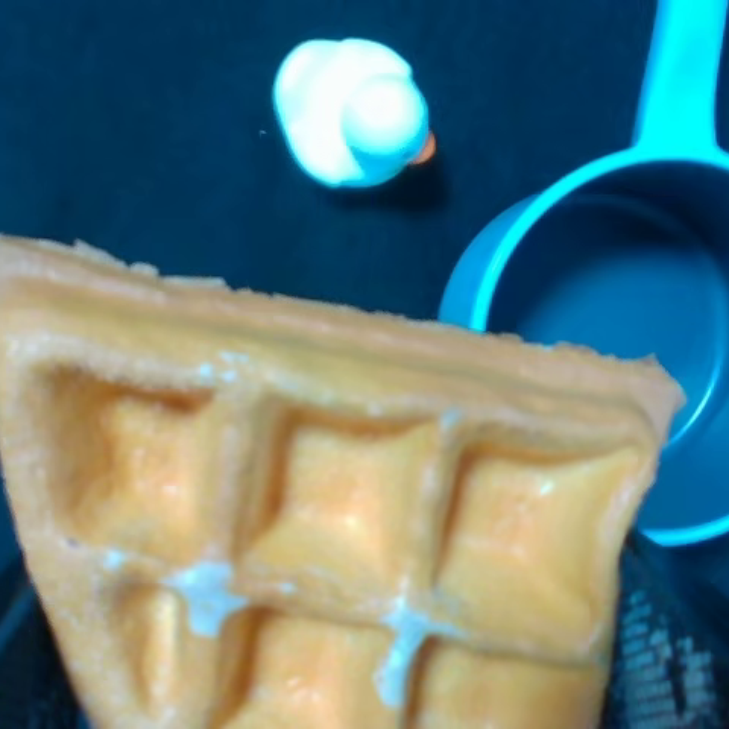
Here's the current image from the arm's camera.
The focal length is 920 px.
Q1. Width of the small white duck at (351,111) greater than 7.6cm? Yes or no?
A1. No

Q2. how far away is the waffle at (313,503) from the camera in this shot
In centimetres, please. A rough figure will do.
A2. About 10cm

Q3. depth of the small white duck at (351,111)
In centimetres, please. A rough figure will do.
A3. About 28cm

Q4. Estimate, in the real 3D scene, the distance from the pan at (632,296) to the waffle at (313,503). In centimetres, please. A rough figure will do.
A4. About 25cm

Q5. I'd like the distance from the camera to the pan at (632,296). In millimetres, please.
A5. About 322mm

